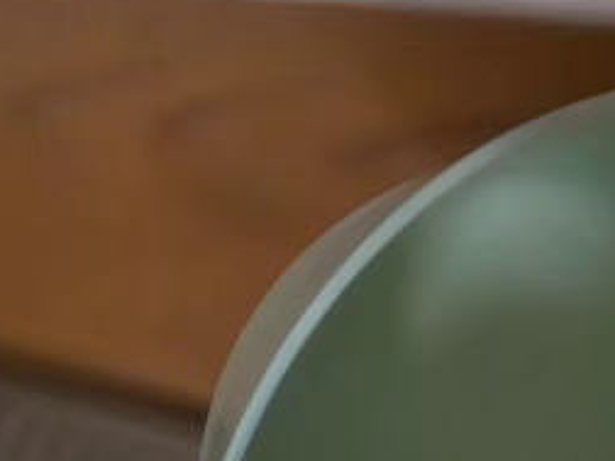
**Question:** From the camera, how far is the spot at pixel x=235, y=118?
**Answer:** 444 mm

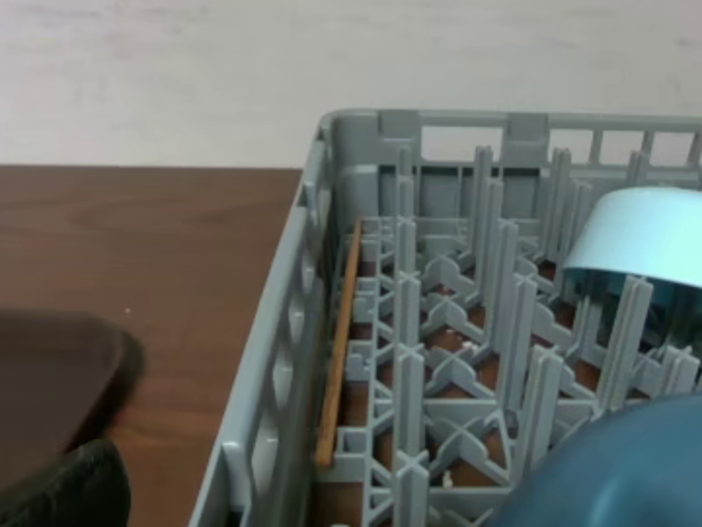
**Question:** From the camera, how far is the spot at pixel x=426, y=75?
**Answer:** 571 mm

